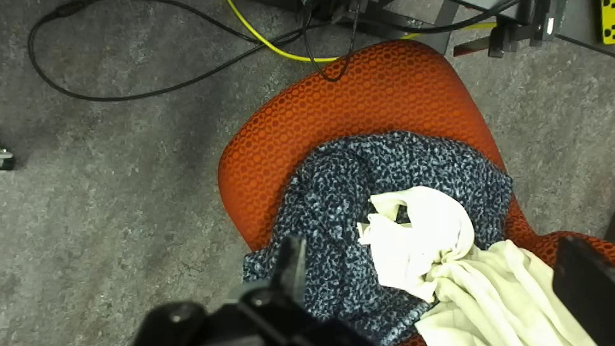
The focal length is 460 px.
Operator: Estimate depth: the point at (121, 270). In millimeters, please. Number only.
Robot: 1310
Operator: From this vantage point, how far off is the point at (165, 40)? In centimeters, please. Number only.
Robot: 122.5
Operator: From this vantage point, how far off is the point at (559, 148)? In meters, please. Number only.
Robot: 1.438
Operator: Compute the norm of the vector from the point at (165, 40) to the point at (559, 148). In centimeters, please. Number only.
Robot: 121.0
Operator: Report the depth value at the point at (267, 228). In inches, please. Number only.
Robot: 32.4
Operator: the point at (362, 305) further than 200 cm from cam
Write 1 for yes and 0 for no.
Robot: 0
